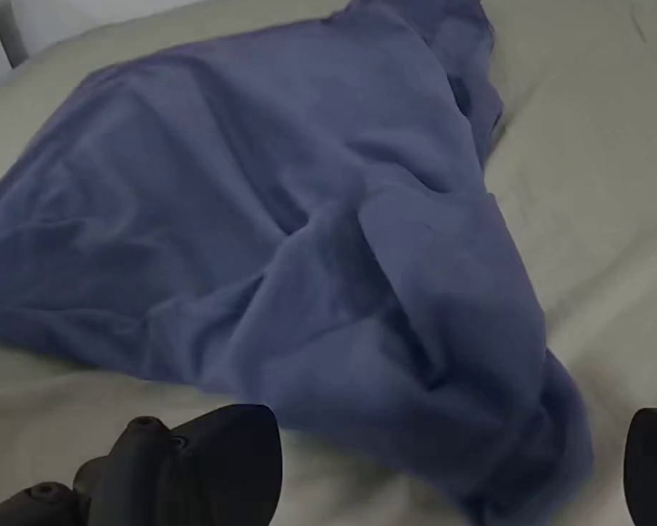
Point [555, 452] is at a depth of 0.112 meters.
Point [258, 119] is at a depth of 0.296 meters.
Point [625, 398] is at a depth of 0.136 meters.
